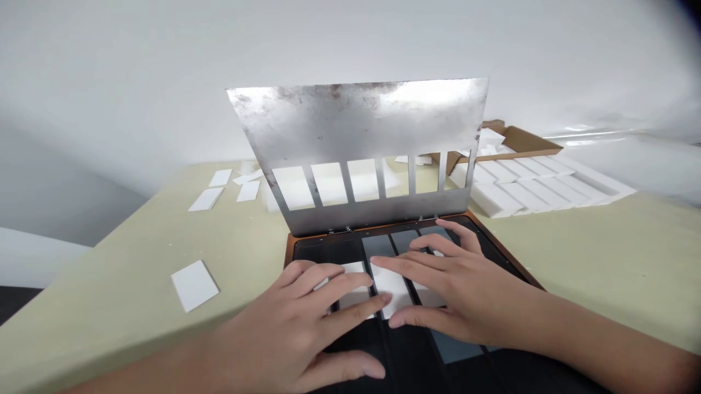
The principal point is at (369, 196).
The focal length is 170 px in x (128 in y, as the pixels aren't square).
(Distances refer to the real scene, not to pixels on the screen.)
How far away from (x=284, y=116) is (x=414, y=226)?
0.854 ft

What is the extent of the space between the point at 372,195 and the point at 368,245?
9.9 cm

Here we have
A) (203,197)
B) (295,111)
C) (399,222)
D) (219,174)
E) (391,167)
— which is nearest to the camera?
(295,111)

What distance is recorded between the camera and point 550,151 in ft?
1.240

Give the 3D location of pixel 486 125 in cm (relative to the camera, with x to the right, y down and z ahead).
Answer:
(31.4, -25.2, 46.5)

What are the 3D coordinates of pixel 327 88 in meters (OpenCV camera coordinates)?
(-0.043, -0.148, 0.179)

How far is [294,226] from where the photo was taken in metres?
0.250

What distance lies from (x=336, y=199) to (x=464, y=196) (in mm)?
202

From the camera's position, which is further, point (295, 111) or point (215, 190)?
point (215, 190)

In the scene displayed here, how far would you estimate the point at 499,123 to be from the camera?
18.52 inches

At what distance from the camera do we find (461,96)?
206 millimetres

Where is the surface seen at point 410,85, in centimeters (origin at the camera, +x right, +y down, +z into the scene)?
(4.6, -16.2, 19.1)

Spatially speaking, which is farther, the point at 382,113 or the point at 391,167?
the point at 391,167

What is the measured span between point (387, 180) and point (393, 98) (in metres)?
0.125

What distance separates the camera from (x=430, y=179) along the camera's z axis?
25.3cm

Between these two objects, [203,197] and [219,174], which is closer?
[203,197]

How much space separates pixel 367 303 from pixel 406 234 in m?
0.127

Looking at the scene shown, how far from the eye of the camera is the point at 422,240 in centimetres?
20.4

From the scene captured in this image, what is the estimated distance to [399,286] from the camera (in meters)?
0.211

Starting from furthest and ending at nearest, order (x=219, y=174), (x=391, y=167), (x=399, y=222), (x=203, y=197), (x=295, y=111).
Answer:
(x=219, y=174)
(x=203, y=197)
(x=399, y=222)
(x=391, y=167)
(x=295, y=111)

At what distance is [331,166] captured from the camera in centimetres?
21.8

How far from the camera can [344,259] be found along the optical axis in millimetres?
238

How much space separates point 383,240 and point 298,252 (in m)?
0.124
